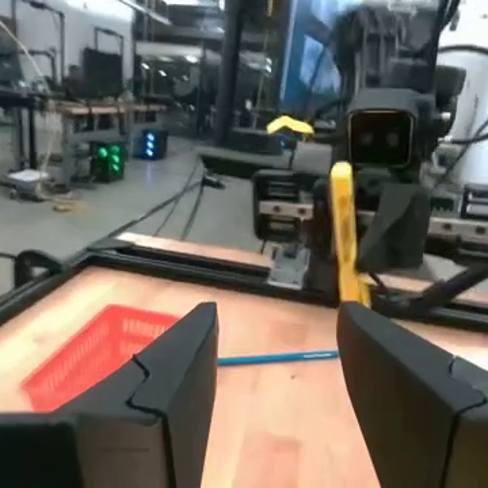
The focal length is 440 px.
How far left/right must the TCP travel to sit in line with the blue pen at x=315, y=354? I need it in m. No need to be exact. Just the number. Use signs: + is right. 0.07
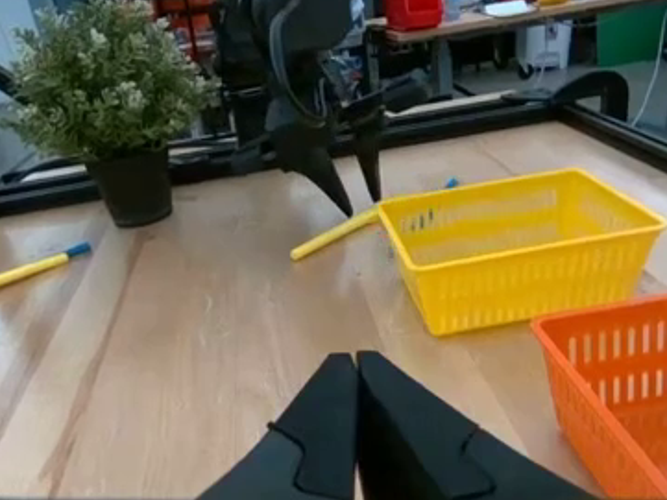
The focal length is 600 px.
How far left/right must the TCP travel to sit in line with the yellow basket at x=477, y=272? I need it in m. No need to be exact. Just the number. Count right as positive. 0.09
